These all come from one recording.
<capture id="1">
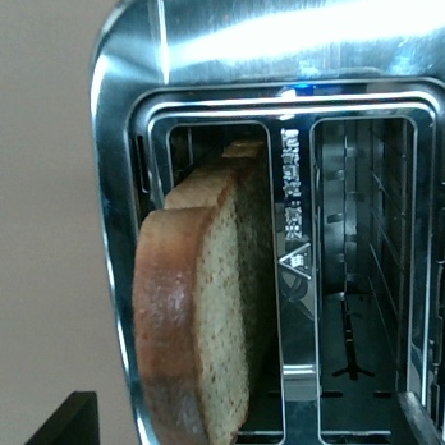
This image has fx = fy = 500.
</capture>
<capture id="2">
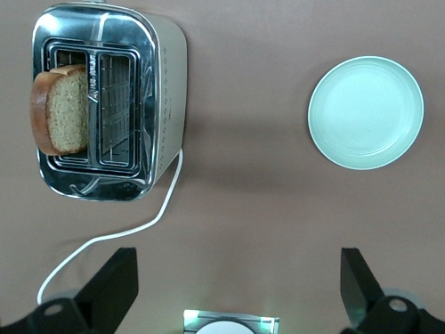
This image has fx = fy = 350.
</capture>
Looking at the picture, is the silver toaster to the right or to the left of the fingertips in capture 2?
left
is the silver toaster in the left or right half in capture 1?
right
